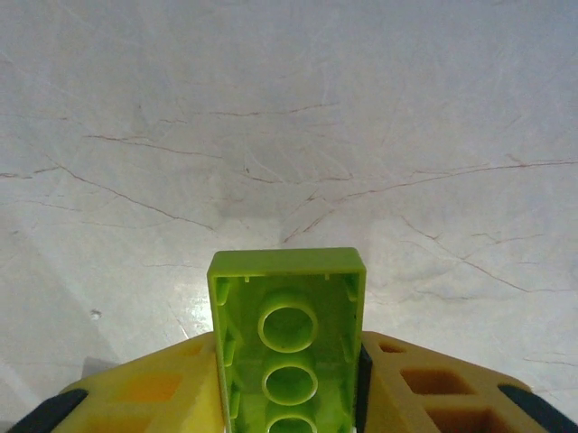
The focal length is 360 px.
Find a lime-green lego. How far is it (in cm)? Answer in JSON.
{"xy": [287, 306], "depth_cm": 7.8}
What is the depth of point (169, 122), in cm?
12.4
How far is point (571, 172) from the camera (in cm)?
12.6
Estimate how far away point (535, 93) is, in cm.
11.9
